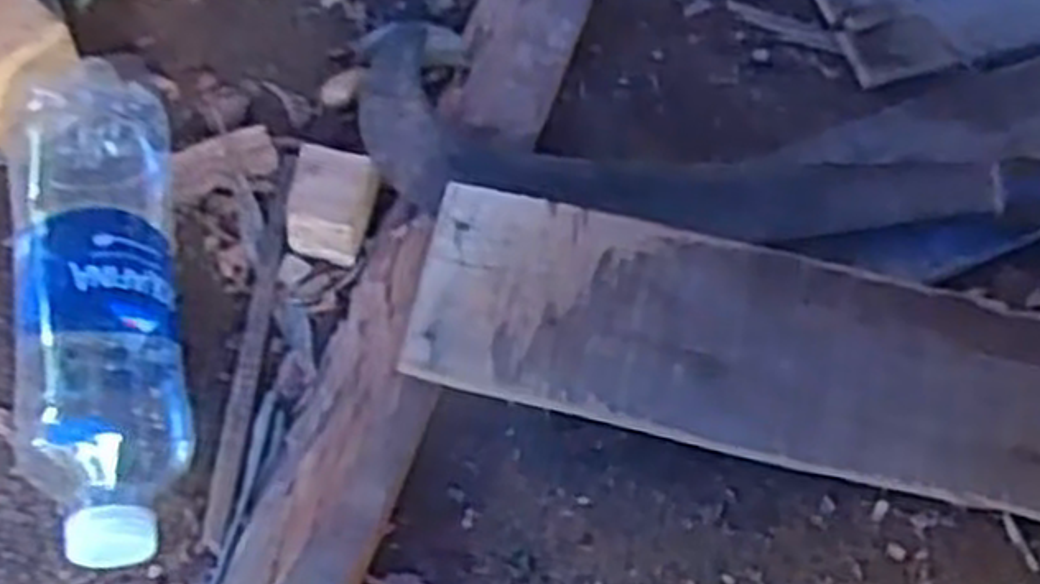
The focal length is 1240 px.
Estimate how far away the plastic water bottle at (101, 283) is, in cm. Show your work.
Endpoints: (94, 60), (107, 570)
Actual size ≈ 20.5 cm
Size in the image = √((107 - 94)² + (570 - 60)²) = 510 px
Distance = focal length · actual size / size in the image = 1240 · 20.5 / 510 = 49.8 cm
